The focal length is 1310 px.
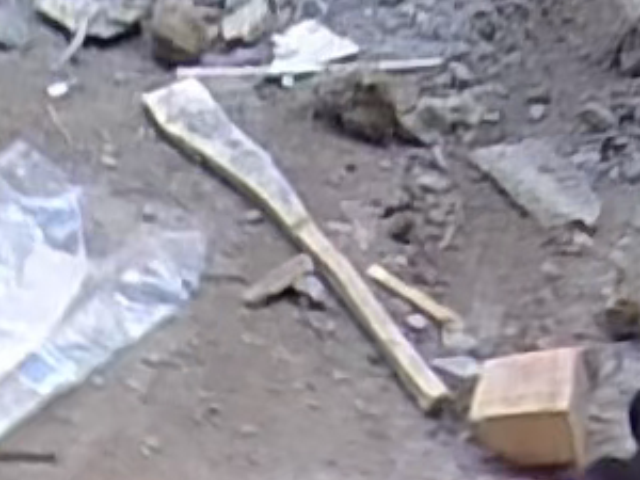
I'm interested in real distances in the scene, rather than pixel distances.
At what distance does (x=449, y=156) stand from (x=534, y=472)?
29.4 cm

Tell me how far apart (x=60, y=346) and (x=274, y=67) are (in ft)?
1.141

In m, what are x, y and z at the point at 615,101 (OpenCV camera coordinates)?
(0.230, -0.108, 1.021)

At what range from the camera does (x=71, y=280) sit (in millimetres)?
870

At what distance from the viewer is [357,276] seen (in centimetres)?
86.5

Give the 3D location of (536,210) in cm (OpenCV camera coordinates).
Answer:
(15.3, -2.1, 93.0)

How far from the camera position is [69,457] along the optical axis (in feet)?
2.496

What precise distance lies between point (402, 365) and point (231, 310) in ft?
0.395

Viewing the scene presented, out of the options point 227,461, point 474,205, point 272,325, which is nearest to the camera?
point 227,461

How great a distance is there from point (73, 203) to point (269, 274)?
15.7 centimetres

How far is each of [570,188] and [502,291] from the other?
117mm

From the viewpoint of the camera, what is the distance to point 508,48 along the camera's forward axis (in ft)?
3.556

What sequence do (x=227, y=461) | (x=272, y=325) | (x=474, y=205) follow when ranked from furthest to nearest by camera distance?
(x=474, y=205) > (x=272, y=325) > (x=227, y=461)

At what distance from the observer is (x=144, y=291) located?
855 millimetres

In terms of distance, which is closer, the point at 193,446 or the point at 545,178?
the point at 193,446

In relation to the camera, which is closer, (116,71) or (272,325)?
(272,325)

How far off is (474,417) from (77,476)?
0.231 meters

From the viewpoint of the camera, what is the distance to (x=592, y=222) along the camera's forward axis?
91.5cm

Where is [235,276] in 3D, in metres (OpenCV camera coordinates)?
(-0.057, 0.024, 0.881)

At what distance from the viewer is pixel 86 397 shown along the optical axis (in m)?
0.792

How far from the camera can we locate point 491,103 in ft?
3.365

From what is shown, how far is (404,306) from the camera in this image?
0.851 metres

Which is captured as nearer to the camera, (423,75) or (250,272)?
(250,272)
